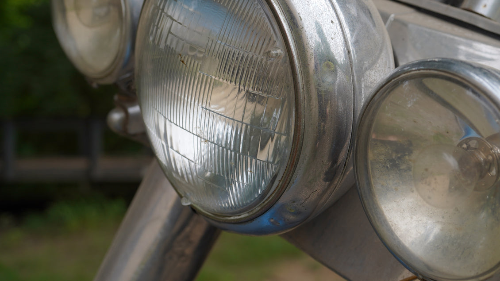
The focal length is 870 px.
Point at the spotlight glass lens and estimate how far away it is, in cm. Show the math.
Position in the image: (444, 176)
Endpoints: (412, 76), (475, 276)
Size in the image = √((475 − 412)² + (276 − 76)²) = 210 px
True size ≈ 11.9 cm
Distance from the camera = focal length × true size / size in the image = 870 × 11.9 / 210 = 49.3 cm
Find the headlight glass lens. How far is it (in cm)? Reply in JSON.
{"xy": [214, 86], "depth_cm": 55.6}
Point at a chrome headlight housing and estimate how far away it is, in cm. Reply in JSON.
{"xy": [255, 75], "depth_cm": 53.2}
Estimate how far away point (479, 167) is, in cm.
48.7
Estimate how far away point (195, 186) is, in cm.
58.9
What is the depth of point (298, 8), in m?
0.516
